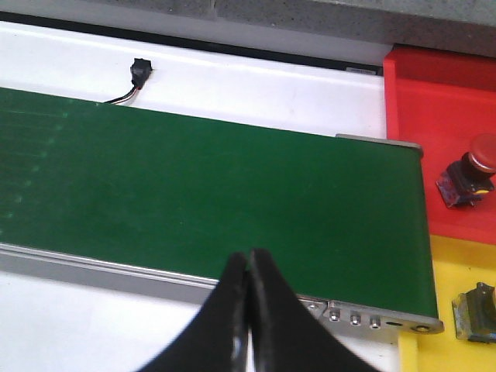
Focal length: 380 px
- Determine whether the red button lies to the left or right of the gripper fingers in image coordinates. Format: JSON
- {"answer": "right"}
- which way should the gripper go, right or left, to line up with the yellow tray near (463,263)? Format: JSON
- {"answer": "right"}
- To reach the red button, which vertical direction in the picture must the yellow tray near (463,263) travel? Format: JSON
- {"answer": "up"}
